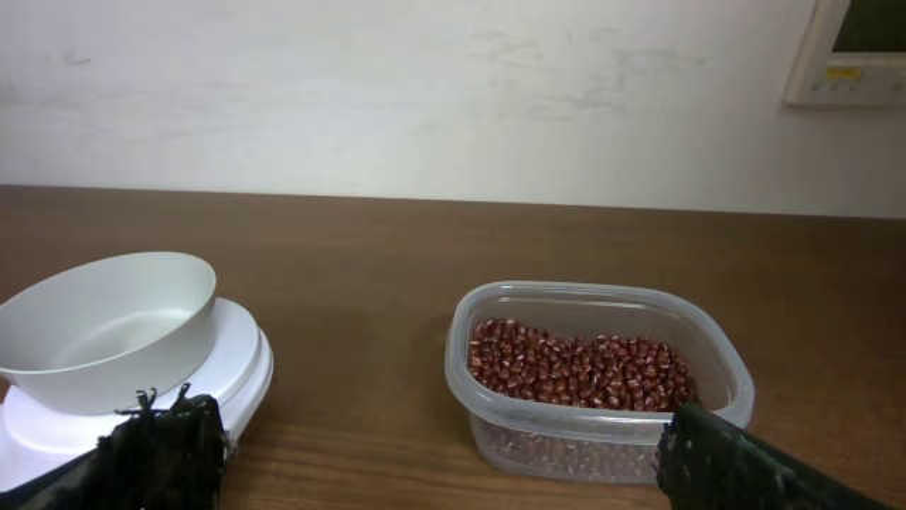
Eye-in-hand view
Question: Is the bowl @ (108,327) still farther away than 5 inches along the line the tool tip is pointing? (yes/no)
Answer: yes

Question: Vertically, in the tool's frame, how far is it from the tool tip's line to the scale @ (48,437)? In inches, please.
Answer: down: 4.8

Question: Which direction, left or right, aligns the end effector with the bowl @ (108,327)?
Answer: left

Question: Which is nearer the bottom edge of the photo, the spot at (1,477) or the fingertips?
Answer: the spot at (1,477)

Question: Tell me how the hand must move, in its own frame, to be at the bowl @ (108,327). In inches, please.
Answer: left: 9.4, then down: 4.2, then forward: 7.6

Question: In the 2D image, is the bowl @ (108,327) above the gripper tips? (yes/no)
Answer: yes

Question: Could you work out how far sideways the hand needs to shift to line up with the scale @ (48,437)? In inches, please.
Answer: left: 8.6

